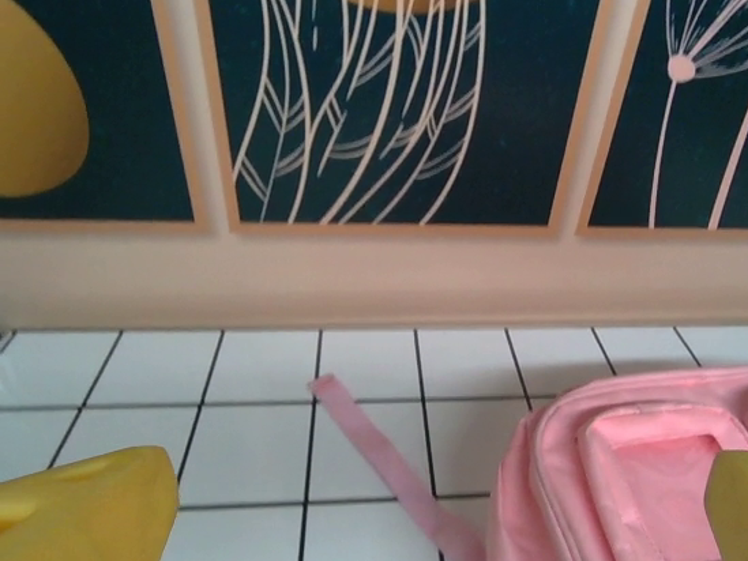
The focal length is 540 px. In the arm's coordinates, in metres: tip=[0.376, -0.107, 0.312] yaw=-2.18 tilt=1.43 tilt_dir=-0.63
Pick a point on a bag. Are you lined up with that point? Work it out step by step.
Bag: pixel (668, 481)
Where the gripper would land if lowered straight down: below the picture
Error right in the picture: about 0.152 m
Error up in the picture: about 0.134 m
Picture right, in the arm's axes = (cos(yaw), sin(yaw)) = (cos(-2.18), sin(-2.18)) = (-0.572, -0.820)
Picture up, in the arm's axes = (-sin(yaw), cos(yaw)) = (0.820, -0.572)
Move = error right * picture right + error up * picture up = 0.152 * (-0.572, -0.820) + 0.134 * (0.820, -0.572) = (0.023, -0.201) m
Target = tip + move = (0.376, -0.107) + (0.023, -0.201) = (0.399, -0.308) m
Length of the move = sqrt(0.023^2 + (-0.201)^2) = 0.202 m
Lined up (within 0.02 m)? 0.202 >= 0.02, so no
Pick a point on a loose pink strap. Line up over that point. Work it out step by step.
Loose pink strap: pixel (395, 467)
Where the gripper would land if lowered straight down: below the picture
Error right in the picture: about -0.005 m
Error up in the picture: about 0.221 m
Picture right, in the arm's axes = (cos(yaw), sin(yaw)) = (cos(-2.18), sin(-2.18)) = (-0.572, -0.820)
Picture up, in the arm's axes = (-sin(yaw), cos(yaw)) = (0.820, -0.572)
Move = error right * picture right + error up * picture up = -0.005 * (-0.572, -0.820) + 0.221 * (0.820, -0.572) = (0.184, -0.122) m
Target = tip + move = (0.376, -0.107) + (0.184, -0.122) = (0.560, -0.229) m
Length of the move = sqrt(0.184^2 + (-0.122)^2) = 0.221 m
Already lined up (within 0.02 m)? 0.221 >= 0.02, so no
